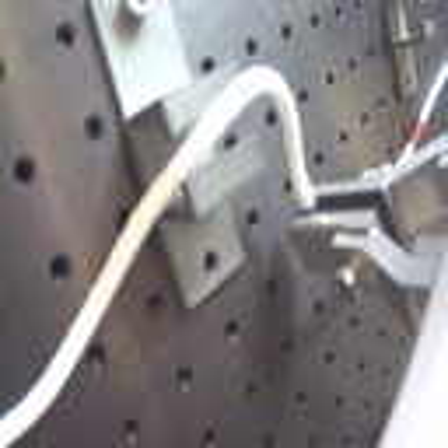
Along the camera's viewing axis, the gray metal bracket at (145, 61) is 4.6 inches out.
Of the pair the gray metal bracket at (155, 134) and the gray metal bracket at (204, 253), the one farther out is the gray metal bracket at (204, 253).
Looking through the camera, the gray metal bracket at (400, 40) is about 9.0 inches away.
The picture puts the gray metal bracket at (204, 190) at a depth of 4.0 inches.
